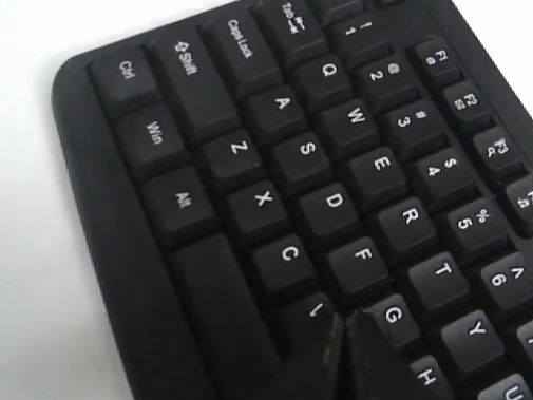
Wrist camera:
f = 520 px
Seen from the gripper's frame, the fingertips reach the keyboard @ x=316, y=190 by moving 0.007 metres to the left, 0.030 metres up and 0.051 metres forward.
